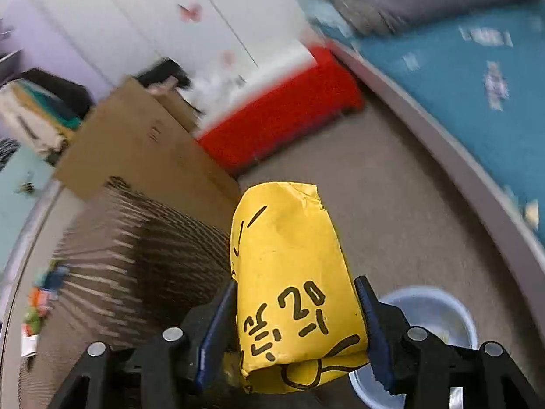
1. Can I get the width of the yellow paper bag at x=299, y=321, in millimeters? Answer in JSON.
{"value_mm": 44}
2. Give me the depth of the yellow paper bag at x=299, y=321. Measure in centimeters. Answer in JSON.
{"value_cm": 8.6}
